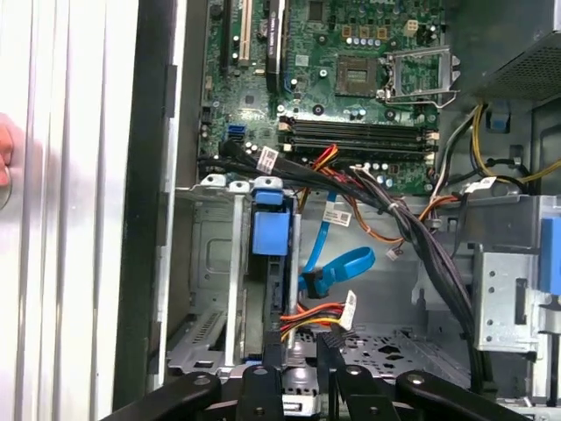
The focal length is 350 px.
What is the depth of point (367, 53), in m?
0.360
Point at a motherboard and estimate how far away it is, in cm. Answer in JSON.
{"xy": [304, 78], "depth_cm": 36.0}
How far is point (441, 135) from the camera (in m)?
0.368
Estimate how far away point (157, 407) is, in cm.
9.4
